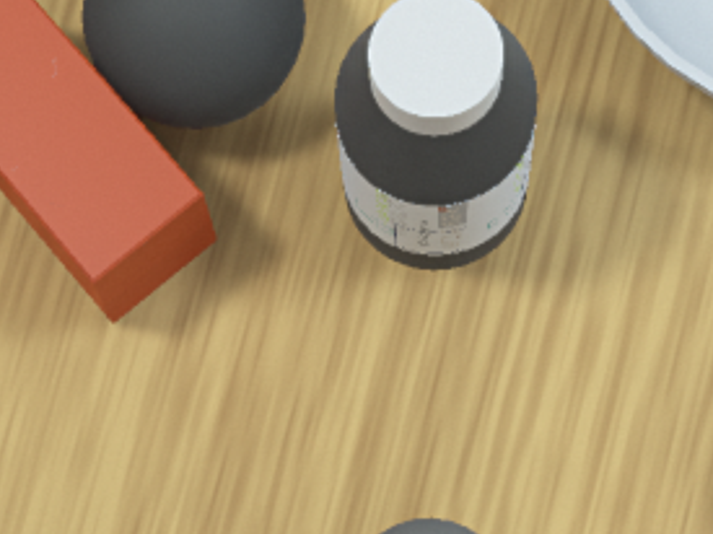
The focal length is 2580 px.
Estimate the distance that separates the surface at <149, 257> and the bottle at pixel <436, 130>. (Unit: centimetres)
9
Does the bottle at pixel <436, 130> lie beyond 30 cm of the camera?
Yes.
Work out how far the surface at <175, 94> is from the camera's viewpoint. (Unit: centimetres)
64
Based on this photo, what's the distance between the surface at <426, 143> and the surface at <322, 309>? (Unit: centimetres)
9
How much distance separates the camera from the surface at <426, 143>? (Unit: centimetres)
59
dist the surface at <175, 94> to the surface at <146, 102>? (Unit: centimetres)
1
